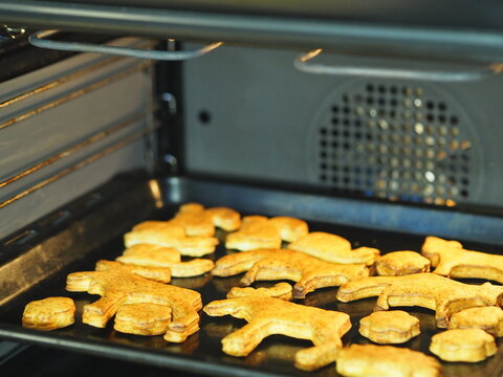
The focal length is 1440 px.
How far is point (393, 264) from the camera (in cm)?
109.0
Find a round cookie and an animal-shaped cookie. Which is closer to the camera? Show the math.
Round cookie: at (463, 345), depth ≈ 97.1 cm
Animal-shaped cookie: at (287, 268), depth ≈ 109.7 cm
Comparison: 97.1 < 109.7
Closer: round cookie
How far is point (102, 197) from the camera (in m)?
1.211
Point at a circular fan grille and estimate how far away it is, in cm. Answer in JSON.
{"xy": [396, 143], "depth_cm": 119.6}
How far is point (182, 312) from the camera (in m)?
1.026
